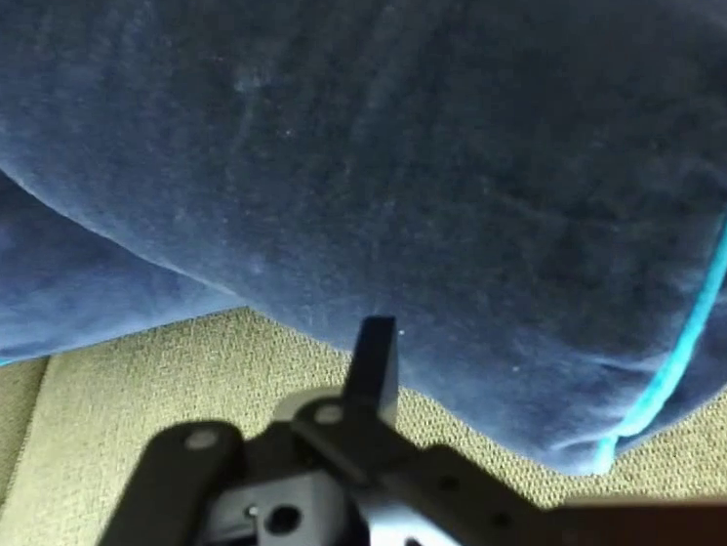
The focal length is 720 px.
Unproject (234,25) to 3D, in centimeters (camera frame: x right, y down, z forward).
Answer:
(-3.5, -6.9, 20.4)

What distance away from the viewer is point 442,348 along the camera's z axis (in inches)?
7.31

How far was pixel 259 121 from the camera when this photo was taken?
0.202 m

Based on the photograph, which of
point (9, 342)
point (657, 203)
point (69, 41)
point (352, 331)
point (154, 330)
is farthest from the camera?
point (154, 330)

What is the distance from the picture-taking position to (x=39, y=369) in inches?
22.26

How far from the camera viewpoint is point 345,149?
0.189 m

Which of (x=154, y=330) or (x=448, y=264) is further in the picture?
(x=154, y=330)

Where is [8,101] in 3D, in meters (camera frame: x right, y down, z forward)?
(-0.115, -0.057, 0.250)

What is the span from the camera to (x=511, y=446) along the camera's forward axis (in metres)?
0.197

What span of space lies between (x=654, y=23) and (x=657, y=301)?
0.063 metres

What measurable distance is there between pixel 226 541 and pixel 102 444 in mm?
409

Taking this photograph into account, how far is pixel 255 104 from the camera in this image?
20.2 cm

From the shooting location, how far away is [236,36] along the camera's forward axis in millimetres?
204

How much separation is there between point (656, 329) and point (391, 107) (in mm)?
84

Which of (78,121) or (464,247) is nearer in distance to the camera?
(464,247)

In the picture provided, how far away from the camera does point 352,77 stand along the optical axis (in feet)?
0.613
